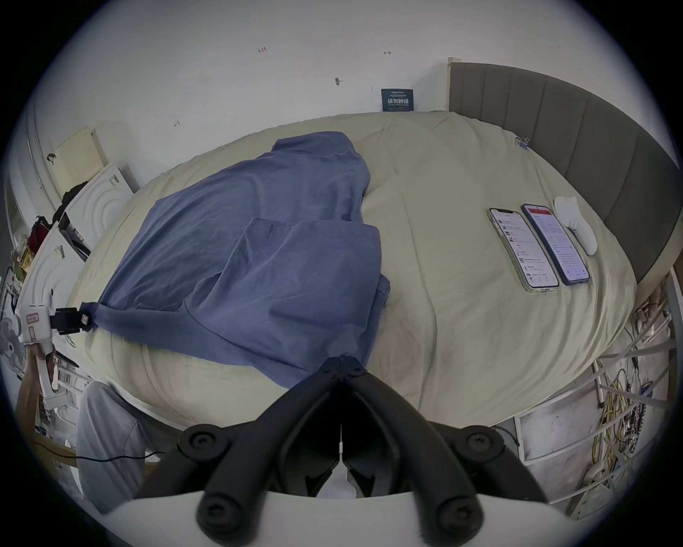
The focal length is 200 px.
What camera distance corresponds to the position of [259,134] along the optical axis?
74.8 centimetres

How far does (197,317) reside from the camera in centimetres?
18.9

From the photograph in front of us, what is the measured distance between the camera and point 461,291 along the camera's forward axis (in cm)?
18.1

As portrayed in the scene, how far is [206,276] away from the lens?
231mm

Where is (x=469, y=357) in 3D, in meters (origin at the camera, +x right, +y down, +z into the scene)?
(0.112, 0.073, 0.144)

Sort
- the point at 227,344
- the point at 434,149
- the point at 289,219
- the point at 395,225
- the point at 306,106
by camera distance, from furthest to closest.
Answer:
1. the point at 306,106
2. the point at 434,149
3. the point at 289,219
4. the point at 395,225
5. the point at 227,344

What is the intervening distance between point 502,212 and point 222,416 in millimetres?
441

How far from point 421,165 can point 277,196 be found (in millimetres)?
270

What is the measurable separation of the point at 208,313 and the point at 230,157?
62.7cm

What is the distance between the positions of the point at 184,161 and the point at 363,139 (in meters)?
1.242

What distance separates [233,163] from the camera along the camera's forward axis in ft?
1.618

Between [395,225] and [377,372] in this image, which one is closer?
[377,372]

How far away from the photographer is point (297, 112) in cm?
82.9

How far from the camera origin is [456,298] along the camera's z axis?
0.581ft

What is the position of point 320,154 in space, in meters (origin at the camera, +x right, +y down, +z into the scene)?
(-0.045, -0.252, 0.377)

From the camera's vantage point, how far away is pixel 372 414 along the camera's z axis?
6.2cm

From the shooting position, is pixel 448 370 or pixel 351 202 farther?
pixel 351 202

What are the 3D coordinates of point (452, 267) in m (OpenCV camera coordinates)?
(0.121, -0.007, 0.198)

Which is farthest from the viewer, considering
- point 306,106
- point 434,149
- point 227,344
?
point 306,106

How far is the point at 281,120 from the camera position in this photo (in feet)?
2.807

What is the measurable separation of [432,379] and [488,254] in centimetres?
16.3

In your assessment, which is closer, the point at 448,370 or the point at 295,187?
the point at 448,370

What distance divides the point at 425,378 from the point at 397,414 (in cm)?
10.4
